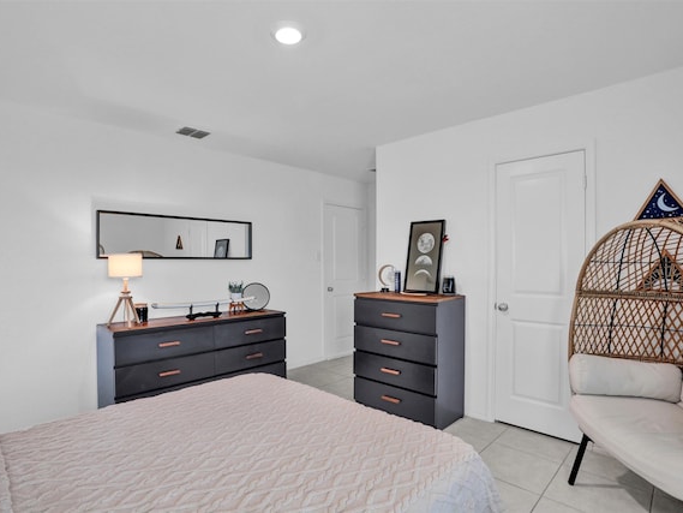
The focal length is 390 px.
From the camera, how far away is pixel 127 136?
10.7ft

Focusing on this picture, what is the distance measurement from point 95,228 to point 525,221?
3.37 meters

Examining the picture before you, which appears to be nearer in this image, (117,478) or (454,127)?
(117,478)

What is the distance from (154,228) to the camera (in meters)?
3.41

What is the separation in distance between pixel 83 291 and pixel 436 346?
2.77 meters

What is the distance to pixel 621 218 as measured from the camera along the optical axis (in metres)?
2.60

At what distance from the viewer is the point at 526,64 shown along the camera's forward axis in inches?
91.0

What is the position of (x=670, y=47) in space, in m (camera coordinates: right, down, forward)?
(1.78, -1.14, 2.18)

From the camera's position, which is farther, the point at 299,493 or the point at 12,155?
the point at 12,155

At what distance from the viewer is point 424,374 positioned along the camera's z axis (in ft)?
9.76

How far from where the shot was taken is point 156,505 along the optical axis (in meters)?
1.02

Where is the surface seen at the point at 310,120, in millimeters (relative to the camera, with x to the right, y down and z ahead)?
(-256, -1101, 3151)

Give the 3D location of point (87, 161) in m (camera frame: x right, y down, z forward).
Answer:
(-2.03, -0.76, 3.03)

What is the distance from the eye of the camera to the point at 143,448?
4.37 ft

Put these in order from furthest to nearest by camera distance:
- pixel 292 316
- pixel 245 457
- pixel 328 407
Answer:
pixel 292 316
pixel 328 407
pixel 245 457

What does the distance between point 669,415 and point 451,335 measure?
4.48ft

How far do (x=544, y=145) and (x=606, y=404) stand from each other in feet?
5.82

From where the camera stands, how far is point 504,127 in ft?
10.1

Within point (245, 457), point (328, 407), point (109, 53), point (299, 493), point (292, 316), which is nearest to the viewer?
point (299, 493)

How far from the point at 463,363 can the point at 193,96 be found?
291cm

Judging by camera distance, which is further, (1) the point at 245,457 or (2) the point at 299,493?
(1) the point at 245,457

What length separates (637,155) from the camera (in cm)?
255

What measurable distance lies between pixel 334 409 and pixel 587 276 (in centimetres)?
199
